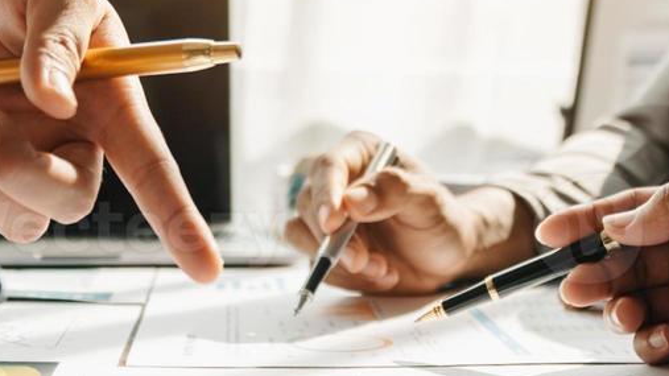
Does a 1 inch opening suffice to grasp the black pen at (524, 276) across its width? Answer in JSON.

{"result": true}

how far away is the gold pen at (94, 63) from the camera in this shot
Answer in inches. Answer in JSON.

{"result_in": 23.5}

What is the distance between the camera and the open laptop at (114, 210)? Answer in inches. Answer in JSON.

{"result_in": 36.2}

